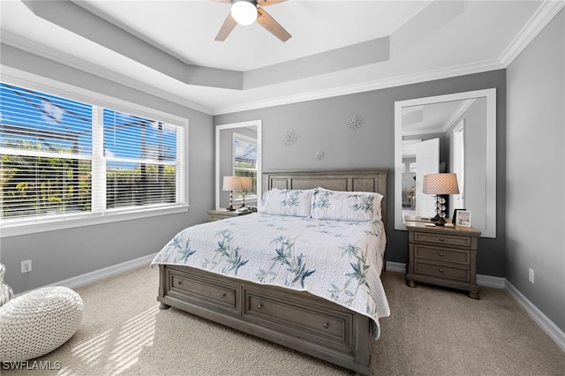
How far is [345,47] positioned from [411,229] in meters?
2.29

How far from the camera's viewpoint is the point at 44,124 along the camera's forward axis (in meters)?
2.58

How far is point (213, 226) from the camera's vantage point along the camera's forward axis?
92.9 inches

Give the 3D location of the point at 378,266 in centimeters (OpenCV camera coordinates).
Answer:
(82, 67, 211)

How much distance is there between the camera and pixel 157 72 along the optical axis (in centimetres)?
305

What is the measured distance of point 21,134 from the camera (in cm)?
242

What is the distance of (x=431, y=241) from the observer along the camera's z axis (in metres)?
2.70

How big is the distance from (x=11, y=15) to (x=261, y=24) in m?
2.07

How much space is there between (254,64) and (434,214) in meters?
3.14

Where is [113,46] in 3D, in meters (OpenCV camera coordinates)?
(-1.75, -1.47, 2.54)

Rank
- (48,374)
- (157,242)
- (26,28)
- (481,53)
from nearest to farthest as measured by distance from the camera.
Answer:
(48,374) < (26,28) < (481,53) < (157,242)

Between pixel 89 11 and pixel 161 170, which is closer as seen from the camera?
pixel 89 11

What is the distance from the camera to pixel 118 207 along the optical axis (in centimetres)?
329

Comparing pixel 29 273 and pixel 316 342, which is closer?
pixel 316 342

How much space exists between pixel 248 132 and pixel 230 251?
2971 millimetres

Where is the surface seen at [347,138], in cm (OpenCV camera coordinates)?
(96, -74, 362)

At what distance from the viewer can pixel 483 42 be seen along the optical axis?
2479 millimetres

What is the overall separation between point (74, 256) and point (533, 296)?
4681 millimetres

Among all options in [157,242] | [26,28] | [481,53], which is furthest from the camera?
[157,242]

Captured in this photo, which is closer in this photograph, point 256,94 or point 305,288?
point 305,288

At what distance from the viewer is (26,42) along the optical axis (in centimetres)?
236

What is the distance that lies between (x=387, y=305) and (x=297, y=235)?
0.80m

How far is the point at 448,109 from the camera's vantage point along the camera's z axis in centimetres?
307
